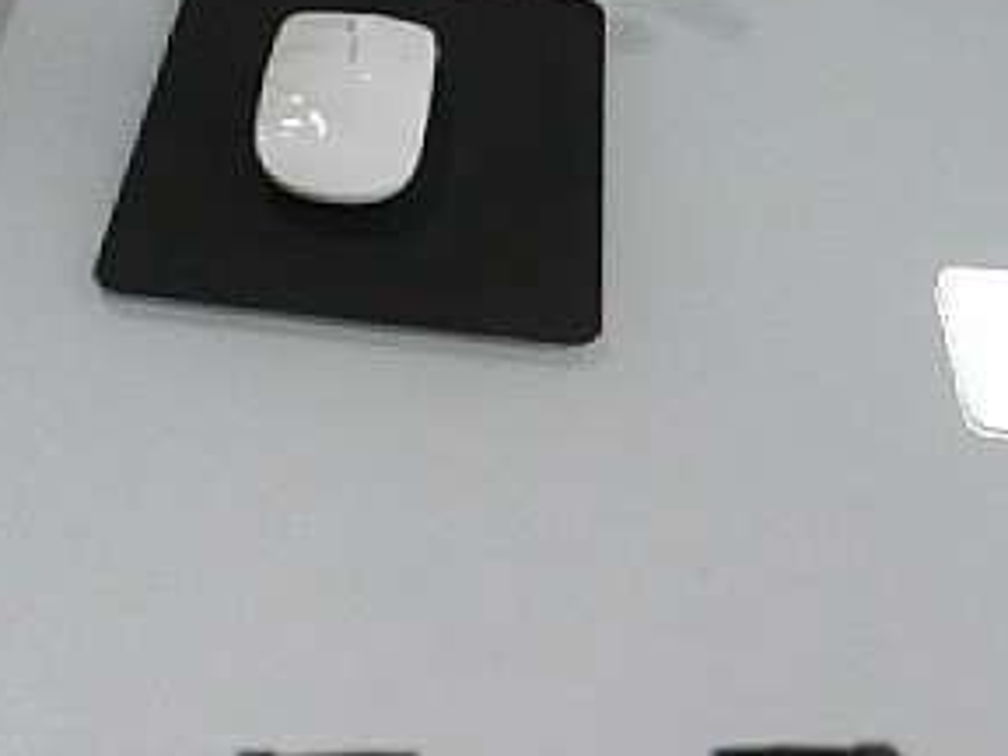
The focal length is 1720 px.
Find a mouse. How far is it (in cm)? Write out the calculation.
Location: (341, 120)
Opposite edges: (261, 95), (428, 119)
Apparent span = √((428 - 261)² + (119 - 95)²) = 169 px
True span ≈ 5.8 cm
Distance = focal length × true span / apparent span = 1720 × 5.8 / 169 = 59.0 cm
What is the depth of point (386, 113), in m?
0.592
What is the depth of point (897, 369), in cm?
56.9
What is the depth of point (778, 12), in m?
0.714
